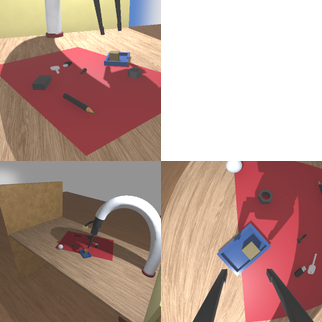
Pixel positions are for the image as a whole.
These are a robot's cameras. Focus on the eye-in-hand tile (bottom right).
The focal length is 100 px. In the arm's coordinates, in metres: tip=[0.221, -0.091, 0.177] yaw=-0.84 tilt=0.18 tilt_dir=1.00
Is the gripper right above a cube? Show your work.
Cube: at (250, 250)
Where the gripper would land: (246, 260)
Gap right in the image ≈ 0.008 m
Gap up in the image ≈ 0.027 m
Image right, in the arm's axes = (cos(yaw), sin(yaw)) = (cos(-0.84), sin(-0.84)) = (0.667, -0.745)
Image up, in the arm's axes = (-sin(yaw), cos(yaw)) = (0.745, 0.667)
Move = gap right × image right + gap up × image up = 0.008 × (0.667, -0.745) + 0.027 × (0.745, 0.667) = (0.025, 0.012) m
Goal = tip + move = (0.221, -0.091) + (0.025, 0.012) = (0.246, -0.079) m
Distance to move = √(0.025² + 0.012²) = 0.028 m
Lined up (within 0.02 m)? 0.028 ≥ 0.02, so no
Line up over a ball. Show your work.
Ball: at (234, 166)
Where the gripper would land: (246, 260)
Gap right in the image ≈ -0.030 m
Gap up in the image ≈ 0.229 m
Image right, in the arm's axes = (cos(yaw), sin(yaw)) = (cos(-0.84), sin(-0.84)) = (0.667, -0.745)
Image up, in the arm's axes = (-sin(yaw), cos(yaw)) = (0.745, 0.667)
Move = gap right × image right + gap up × image up = -0.030 × (0.667, -0.745) + 0.229 × (0.745, 0.667) = (0.151, 0.175) m
Goal = tip + move = (0.221, -0.091) + (0.151, 0.175) = (0.372, 0.084) m
Distance to move = √(0.151² + 0.175²) = 0.231 m
Lined up before the move (within 0.02 m)? 0.231 ≥ 0.02, so no
